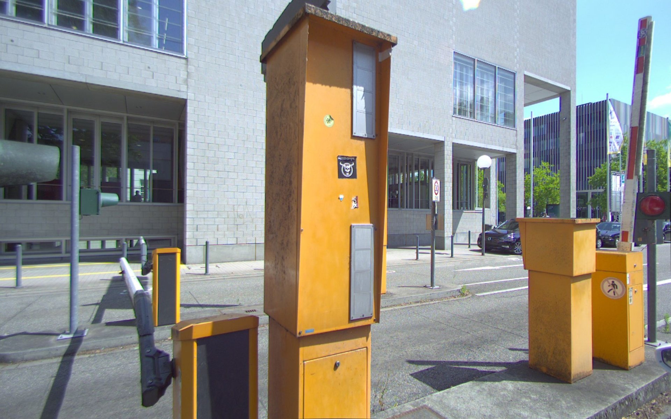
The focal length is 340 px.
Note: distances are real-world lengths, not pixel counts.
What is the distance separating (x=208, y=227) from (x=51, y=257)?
4605 millimetres

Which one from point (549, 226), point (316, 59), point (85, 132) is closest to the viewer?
point (316, 59)

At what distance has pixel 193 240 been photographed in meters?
10.3

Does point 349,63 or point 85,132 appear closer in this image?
point 349,63

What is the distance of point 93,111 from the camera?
11580 millimetres

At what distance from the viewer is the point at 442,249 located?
1443 cm

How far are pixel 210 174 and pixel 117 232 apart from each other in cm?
403

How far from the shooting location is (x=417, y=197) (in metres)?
19.0

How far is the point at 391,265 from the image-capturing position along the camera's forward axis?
10.2 metres

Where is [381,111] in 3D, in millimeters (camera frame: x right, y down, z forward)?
(191, -425, 1513)

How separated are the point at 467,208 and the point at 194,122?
15.8 metres

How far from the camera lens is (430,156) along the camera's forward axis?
19.4 metres

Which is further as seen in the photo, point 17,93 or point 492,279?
point 17,93

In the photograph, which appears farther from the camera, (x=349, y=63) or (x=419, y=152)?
(x=419, y=152)

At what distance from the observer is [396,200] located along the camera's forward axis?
18183 mm

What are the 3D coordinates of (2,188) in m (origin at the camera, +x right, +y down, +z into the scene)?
(-12.10, -0.81, 12.40)

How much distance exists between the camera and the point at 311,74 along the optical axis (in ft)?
3.89

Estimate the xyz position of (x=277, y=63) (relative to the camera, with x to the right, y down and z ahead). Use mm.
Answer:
(-239, -568, 1365)

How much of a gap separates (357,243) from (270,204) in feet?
15.4

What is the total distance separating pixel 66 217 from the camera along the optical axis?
382cm

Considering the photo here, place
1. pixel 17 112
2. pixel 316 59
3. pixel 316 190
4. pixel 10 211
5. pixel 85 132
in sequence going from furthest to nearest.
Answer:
pixel 85 132
pixel 17 112
pixel 10 211
pixel 316 190
pixel 316 59

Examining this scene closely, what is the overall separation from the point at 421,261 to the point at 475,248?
4.96 metres

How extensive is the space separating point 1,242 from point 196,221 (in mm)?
5978
